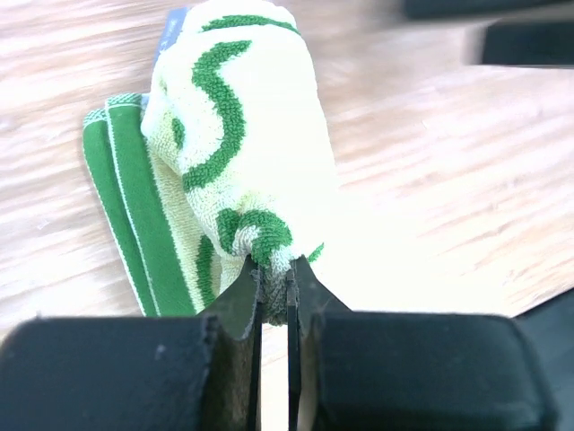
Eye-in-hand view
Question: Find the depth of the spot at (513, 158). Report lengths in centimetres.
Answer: 24.0 cm

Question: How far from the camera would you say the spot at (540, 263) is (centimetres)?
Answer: 25.1 cm

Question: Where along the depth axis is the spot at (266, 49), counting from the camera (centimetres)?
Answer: 12.9 cm

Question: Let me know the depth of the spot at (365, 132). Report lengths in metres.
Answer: 0.210 m

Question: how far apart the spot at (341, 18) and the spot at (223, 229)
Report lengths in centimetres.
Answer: 15.3 cm

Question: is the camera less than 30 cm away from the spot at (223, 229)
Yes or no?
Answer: yes

